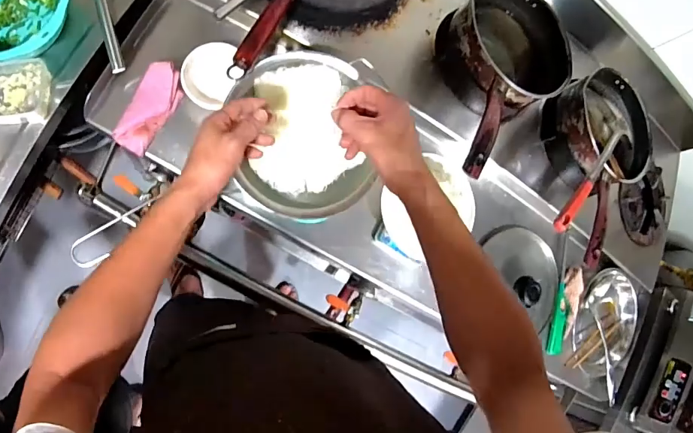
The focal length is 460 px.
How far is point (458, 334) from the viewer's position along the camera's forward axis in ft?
1.522

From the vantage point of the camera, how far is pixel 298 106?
26.75 inches

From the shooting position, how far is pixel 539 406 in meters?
0.368

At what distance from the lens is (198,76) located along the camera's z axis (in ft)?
2.239

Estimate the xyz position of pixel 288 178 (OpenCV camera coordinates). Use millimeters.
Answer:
(-87, -56, 687)

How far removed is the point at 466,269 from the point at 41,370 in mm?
404

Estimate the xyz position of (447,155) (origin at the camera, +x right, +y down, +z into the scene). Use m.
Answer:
(0.193, -0.113, 0.855)

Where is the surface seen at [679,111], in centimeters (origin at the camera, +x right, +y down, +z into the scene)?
(100.4, -27.9, 107.4)

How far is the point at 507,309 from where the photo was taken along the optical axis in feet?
1.374

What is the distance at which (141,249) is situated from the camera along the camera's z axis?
41.3 cm

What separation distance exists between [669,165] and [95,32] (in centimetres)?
136.9

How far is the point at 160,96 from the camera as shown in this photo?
0.683 meters

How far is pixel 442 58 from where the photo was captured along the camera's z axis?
826 millimetres

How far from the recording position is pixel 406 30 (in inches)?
31.61
